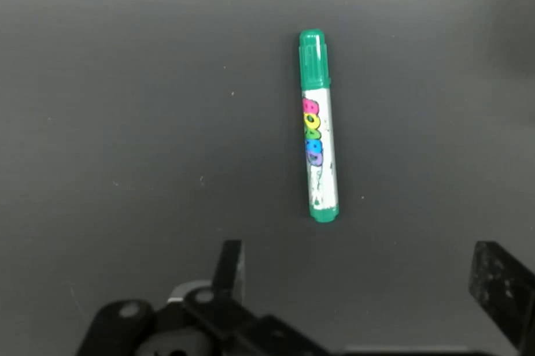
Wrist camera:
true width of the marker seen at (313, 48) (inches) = 0.7
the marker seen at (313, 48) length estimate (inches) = 4.8
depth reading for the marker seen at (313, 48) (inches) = 9.9
